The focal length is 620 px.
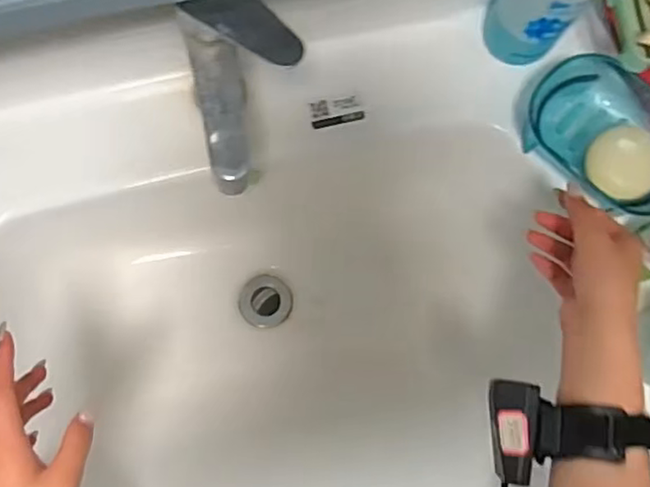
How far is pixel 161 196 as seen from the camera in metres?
0.67

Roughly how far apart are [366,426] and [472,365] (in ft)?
0.46

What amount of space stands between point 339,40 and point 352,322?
30.6 cm

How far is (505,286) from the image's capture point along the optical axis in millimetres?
670

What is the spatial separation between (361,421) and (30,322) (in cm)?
37.5

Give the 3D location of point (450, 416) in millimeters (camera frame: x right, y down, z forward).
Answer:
(137, 193, 685)

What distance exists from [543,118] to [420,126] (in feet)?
0.47

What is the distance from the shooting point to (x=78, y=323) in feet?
2.10

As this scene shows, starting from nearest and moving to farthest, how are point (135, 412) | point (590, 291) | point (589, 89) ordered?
point (590, 291) → point (589, 89) → point (135, 412)

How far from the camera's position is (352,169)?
0.71 meters

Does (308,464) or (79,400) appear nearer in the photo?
(79,400)

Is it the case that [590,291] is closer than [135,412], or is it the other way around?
[590,291]

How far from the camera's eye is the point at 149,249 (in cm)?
67.3

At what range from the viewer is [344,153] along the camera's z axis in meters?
0.71

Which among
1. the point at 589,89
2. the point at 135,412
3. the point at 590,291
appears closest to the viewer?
the point at 590,291

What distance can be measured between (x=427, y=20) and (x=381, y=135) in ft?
0.40

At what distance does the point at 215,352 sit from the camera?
27.59 inches

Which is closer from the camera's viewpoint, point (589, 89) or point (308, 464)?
point (589, 89)

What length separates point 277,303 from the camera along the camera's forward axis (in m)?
0.72

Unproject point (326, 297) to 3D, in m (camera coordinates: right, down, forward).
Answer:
(0.000, 0.065, 0.723)

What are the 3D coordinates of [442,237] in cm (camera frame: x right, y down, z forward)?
(12.7, -0.4, 69.8)

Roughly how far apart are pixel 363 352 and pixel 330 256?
11.8 cm

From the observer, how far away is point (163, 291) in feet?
2.24
